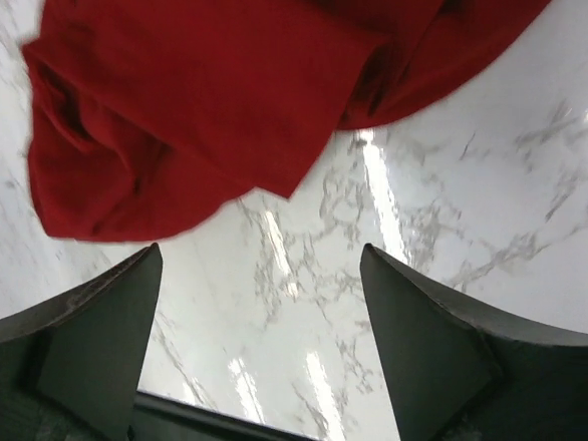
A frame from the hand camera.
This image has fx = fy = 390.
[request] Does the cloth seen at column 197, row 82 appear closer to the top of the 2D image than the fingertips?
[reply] Yes.
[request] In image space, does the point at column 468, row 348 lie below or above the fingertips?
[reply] The point at column 468, row 348 appears below the fingertips in the image.
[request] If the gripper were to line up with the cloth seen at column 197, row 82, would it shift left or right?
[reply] Aligning the TCP with the cloth seen at column 197, row 82 requires a shift to the left.
